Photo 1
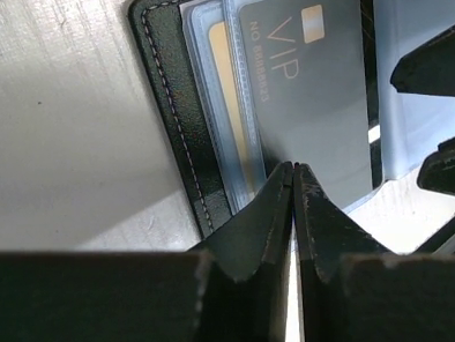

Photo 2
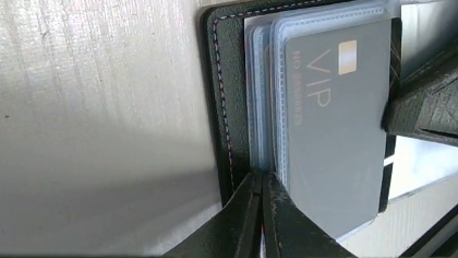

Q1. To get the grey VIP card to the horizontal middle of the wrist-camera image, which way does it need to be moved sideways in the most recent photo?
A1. Left

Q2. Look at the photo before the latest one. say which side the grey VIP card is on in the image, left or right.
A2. Right

